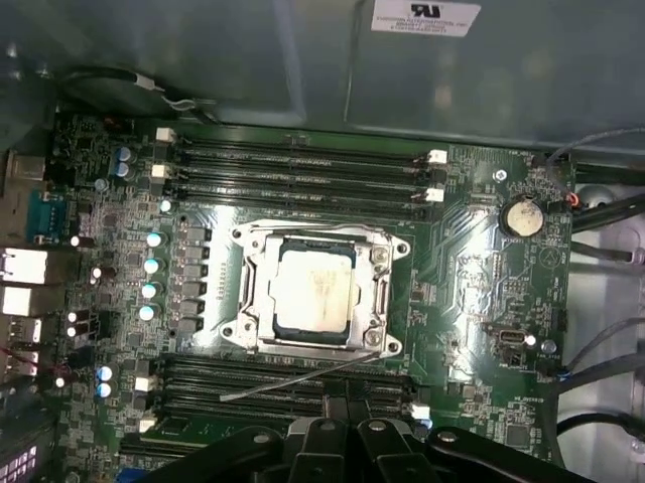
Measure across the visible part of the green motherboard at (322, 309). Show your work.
Physical size ≈ 29.0 cm
Opposite edges: (67, 297), (565, 322)
Size in the image = √((565 − 67)² + (322 − 297)²) = 499 px
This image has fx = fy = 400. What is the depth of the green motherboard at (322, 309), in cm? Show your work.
Distance from the camera = focal length × physical size ÷ size in the image = 400 × 29.0 ÷ 499 = 23.2 cm
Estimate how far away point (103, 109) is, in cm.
22.4
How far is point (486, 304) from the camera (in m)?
0.230
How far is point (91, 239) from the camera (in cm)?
23.2
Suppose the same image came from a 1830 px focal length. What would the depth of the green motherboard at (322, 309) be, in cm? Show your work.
Distance from the camera = focal length × physical size ÷ size in the image = 1830 × 29.0 ÷ 499 = 106.4 cm
